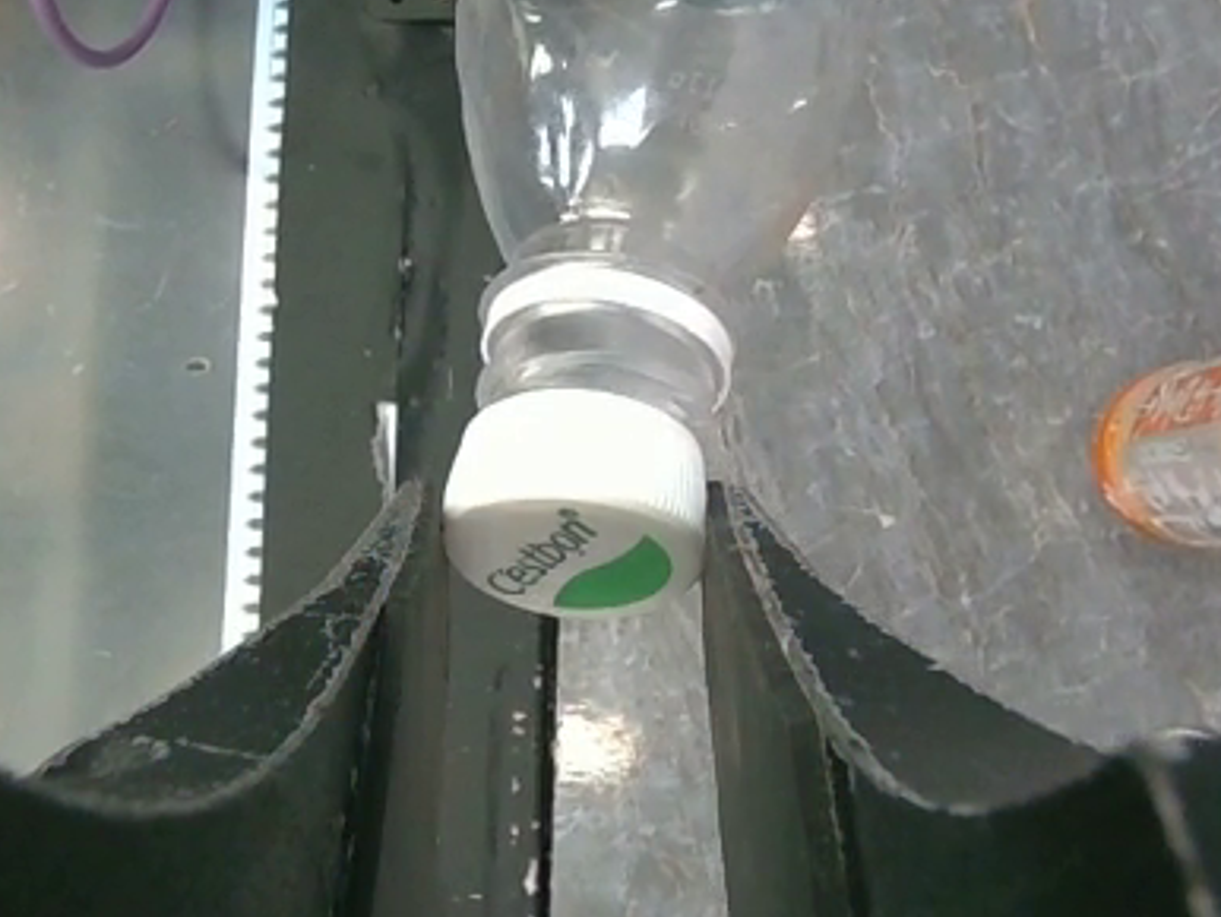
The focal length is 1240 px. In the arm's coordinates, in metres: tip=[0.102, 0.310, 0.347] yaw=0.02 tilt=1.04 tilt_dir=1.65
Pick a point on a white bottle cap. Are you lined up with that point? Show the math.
White bottle cap: at (574, 501)
Spot straight below the gripper: (582, 516)
Offset right in the image ≈ 0.002 m
Offset up in the image ≈ 0.001 m
Image right, in the arm's axes = (cos(yaw), sin(yaw)) = (cos(0.02), sin(0.02)) = (1.000, 0.020)
Image up, in the arm's axes = (-sin(yaw), cos(yaw)) = (-0.020, 1.000)
Move = offset right × image right + offset up × image up = 0.002 × (1.000, 0.020) + 0.001 × (-0.020, 1.000) = (0.002, 0.001) m
Goal = tip + move = (0.102, 0.310) + (0.002, 0.001) = (0.104, 0.311) m
Length of the move = √(0.002² + 0.001²) = 0.002 m
Lined up (within 0.02 m)? 0.002 < 0.02, so yes
